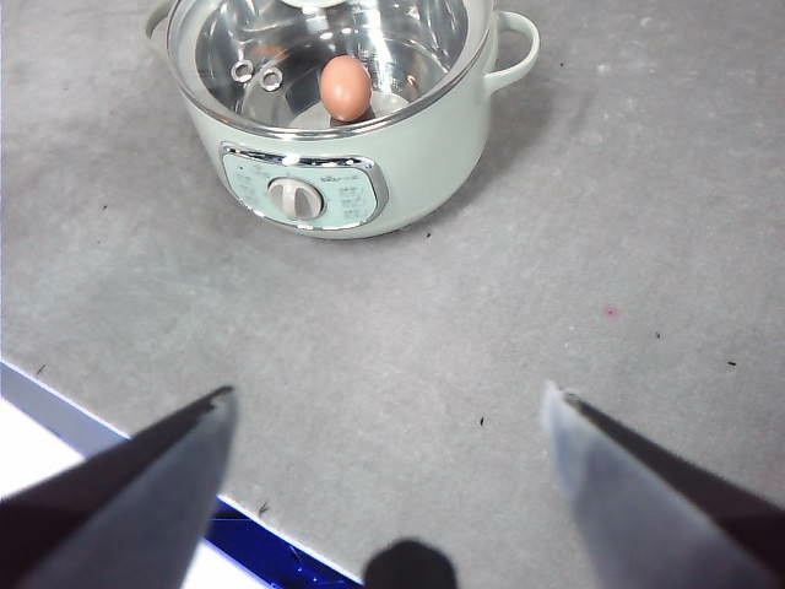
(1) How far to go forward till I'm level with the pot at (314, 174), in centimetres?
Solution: 26.1
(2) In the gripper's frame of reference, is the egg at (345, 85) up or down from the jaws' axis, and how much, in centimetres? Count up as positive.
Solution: +6.7
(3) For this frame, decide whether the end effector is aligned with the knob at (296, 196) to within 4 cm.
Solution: Nope.
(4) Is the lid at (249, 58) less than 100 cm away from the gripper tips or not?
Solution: Yep.
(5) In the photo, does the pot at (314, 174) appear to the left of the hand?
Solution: Yep.
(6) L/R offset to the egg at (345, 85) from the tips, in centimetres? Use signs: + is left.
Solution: +4.4
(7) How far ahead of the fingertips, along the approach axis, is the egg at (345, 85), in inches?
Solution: 13.9
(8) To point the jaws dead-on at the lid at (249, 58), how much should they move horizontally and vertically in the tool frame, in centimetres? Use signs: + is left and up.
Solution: +12.6, +8.7
